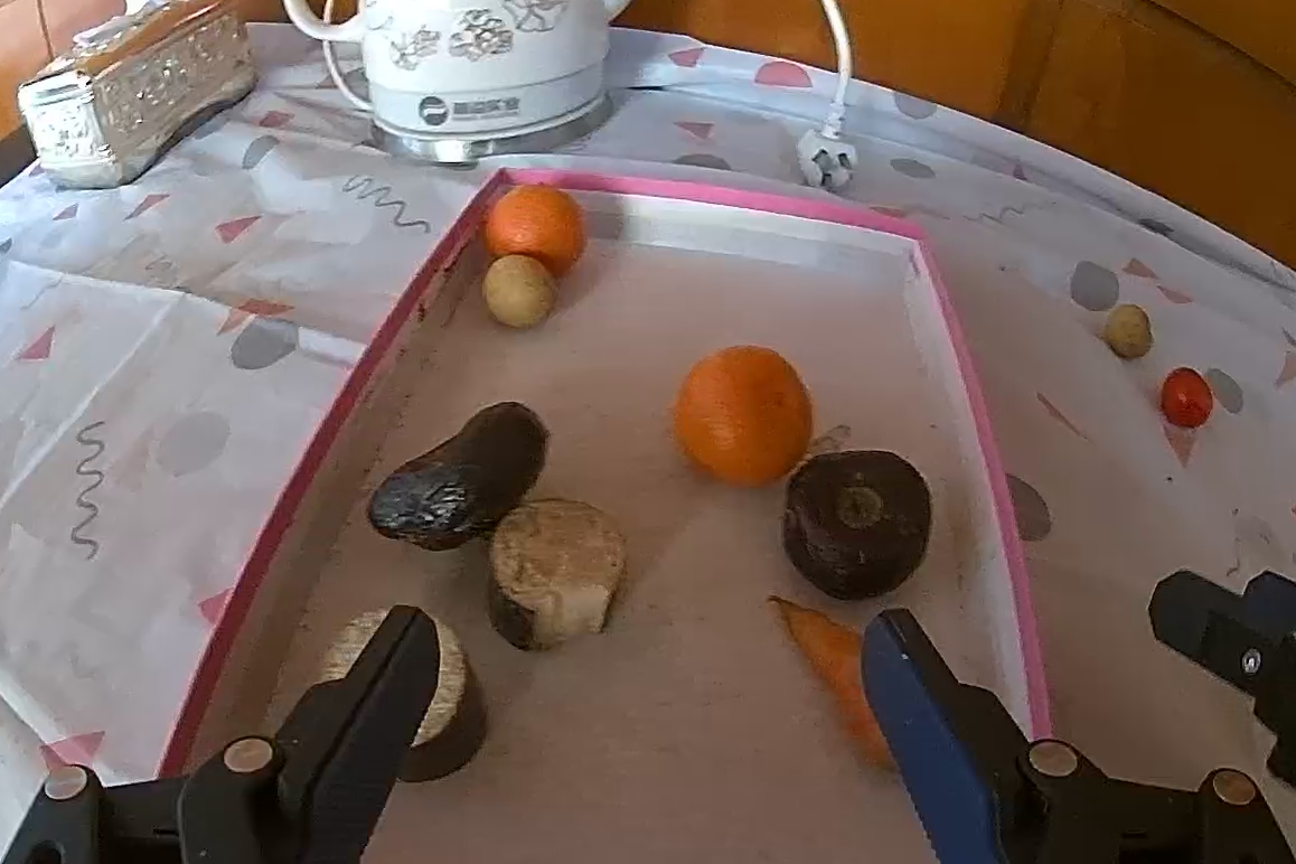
[request] Leaving out the nearer of the white kettle and the dark round fruit at [860, 506] to the camera, is the white kettle the one left?
[reply] Yes.
[request] Would a camera move just long enough to touch the dark round fruit at [860, 506] be too short to touch the white kettle?
[reply] Yes.
[request] Answer false or true: the small tan fruit at [518, 291] would be the longer one if set beside the white kettle.
[reply] False.
[request] Would the left-right distance between the dark round fruit at [860, 506] and the dark avocado start shrinking if the dark round fruit at [860, 506] rolled toward the right of the picture?
[reply] No.
[request] If you crop this photo from the top edge downward, is the white kettle the last of the two to be cut away, compared with the small tan fruit at [518, 291]?
[reply] No.
[request] Once the picture is given a quarter turn to the right, is the dark avocado positioned higher or lower than the dark round fruit at [860, 506]?
[reply] Higher.
